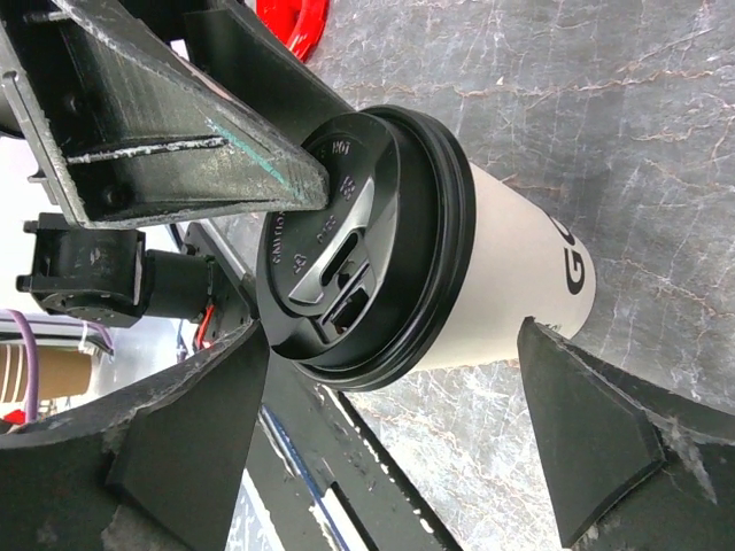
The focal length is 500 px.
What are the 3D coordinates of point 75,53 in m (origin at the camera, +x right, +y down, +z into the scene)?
(-0.089, -0.068, 0.156)

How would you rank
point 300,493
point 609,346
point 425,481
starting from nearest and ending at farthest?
point 609,346, point 425,481, point 300,493

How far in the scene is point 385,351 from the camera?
13.4 centimetres

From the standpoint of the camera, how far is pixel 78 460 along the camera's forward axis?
64mm

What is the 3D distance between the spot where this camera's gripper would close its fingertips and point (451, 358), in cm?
2.1

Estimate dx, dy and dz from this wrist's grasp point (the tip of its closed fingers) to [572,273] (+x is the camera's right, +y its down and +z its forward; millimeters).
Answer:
(71, -18, 36)

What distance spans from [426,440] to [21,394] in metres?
0.731

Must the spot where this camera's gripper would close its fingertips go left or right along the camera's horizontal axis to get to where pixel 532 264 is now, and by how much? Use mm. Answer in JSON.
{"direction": "right", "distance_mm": 46}

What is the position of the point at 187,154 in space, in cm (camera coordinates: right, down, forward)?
(-5.7, -3.9, 16.2)

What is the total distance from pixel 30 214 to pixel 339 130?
66.2 centimetres

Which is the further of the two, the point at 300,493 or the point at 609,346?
the point at 300,493

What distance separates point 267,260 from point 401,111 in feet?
0.222

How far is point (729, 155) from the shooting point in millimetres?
174

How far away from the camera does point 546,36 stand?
0.802 ft

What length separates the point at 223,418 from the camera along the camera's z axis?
0.374ft

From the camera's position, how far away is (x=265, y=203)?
0.532 feet

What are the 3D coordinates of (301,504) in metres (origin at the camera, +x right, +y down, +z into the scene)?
(-0.045, 0.157, 0.341)

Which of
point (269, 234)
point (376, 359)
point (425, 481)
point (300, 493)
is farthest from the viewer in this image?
point (300, 493)

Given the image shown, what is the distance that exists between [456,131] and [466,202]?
6.57 inches

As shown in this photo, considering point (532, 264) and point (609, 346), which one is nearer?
point (532, 264)

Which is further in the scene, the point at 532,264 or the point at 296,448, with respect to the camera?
the point at 296,448

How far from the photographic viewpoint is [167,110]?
15.6 centimetres

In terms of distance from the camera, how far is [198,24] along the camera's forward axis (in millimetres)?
192

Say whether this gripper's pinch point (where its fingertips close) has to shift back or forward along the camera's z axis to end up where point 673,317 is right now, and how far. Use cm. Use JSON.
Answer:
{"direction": "forward", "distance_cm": 3.2}

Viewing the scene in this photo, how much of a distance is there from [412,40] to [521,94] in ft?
0.360

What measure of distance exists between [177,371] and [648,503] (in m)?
0.090

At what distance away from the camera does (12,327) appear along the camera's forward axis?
727mm
